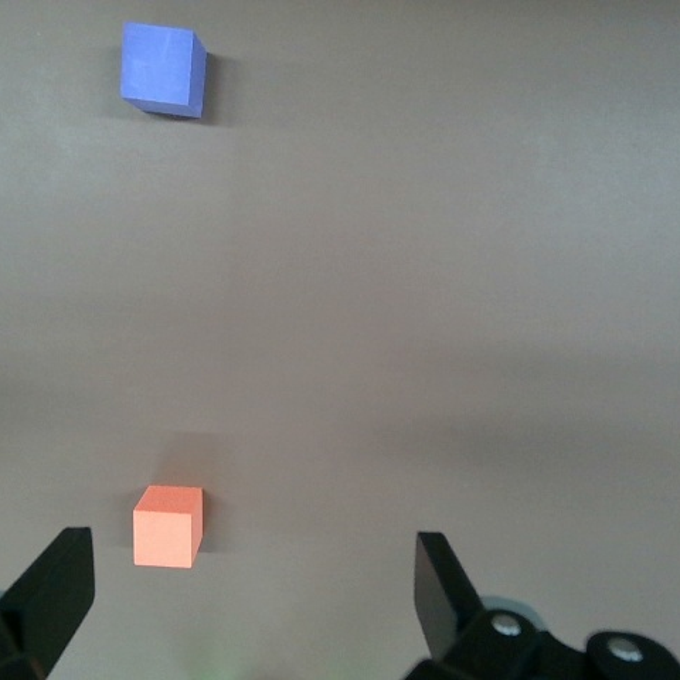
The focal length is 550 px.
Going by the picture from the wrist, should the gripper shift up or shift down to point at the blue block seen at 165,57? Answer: Up
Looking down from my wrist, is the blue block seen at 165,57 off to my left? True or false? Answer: True
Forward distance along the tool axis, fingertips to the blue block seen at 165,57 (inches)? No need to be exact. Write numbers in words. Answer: Thirteen inches
